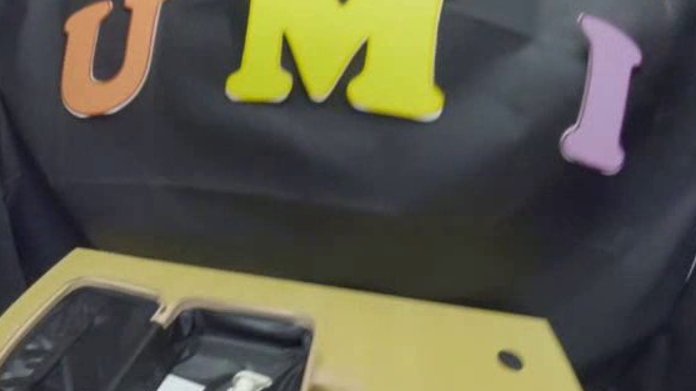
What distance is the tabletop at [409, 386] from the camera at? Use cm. Looks like 53.1 centimetres.
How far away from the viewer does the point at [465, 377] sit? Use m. The point at [465, 377] sits about 0.562 metres away.
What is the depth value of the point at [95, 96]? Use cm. Around 75.0 centimetres.
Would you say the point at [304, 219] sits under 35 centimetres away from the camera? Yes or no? No
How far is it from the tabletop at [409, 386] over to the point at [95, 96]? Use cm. Around 88.2 centimetres.
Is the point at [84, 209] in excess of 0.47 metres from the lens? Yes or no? Yes
